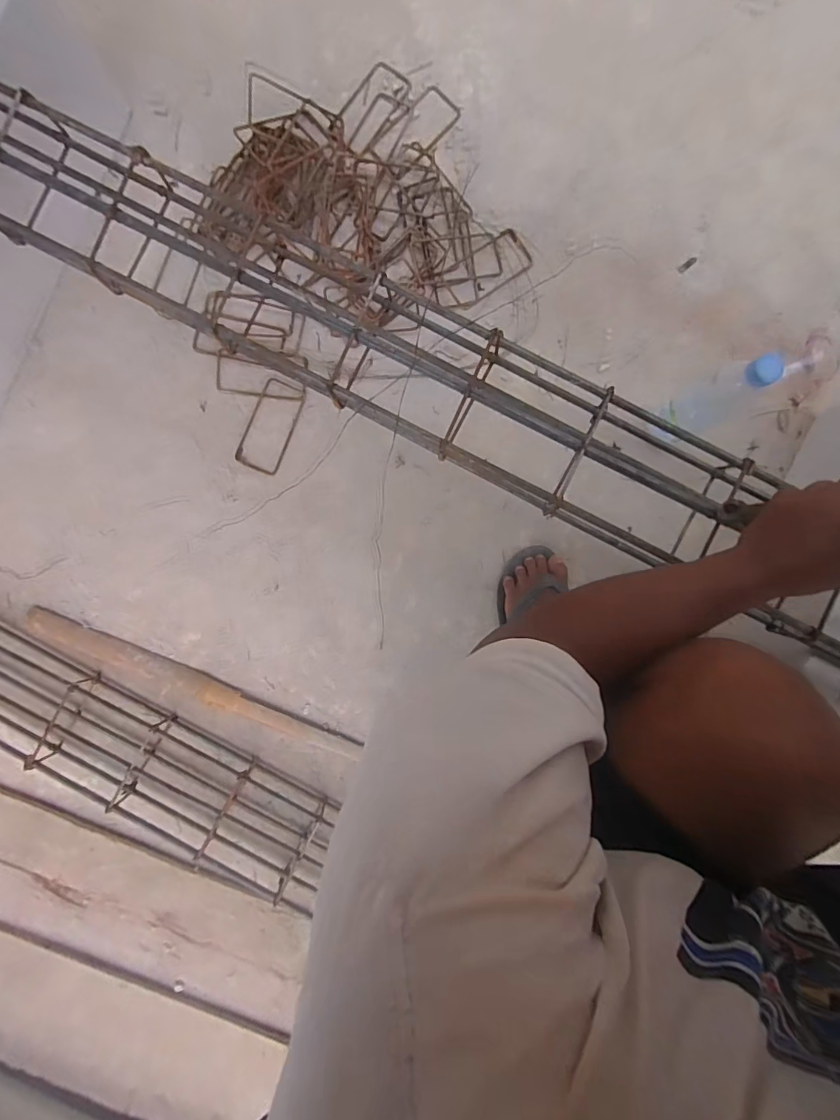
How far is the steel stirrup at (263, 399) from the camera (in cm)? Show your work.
Edge pixels: (286, 381), (252, 471)
Real size ≈ 15.7 cm
Size in pixels = √((286 - 252)² + (471 - 381)²) = 96 px
Focal length ≈ 470 px
Distance = focal length · real size / size in pixels = 470 · 15.7 / 96 = 76.9 cm
